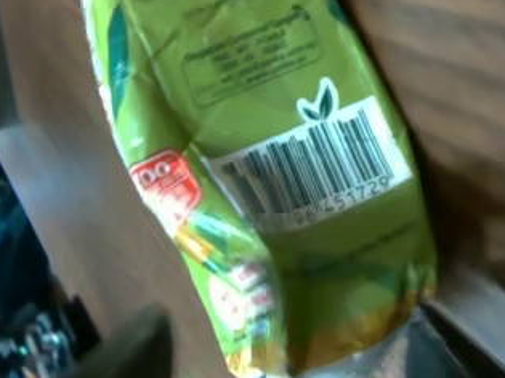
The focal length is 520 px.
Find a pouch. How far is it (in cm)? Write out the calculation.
Pixel: (244, 109)
Opposite edges: (127, 167), (362, 46)
Size in the image = sqrt((362 - 127)**2 + (167 - 46)**2) = 264 px
True size ~ 5.2 cm
Depth = focal length * true size / size in the image = 520 * 5.2 / 264 = 10.2 cm
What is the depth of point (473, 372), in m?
0.067
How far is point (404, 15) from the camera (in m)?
0.101
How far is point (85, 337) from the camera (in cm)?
50.5
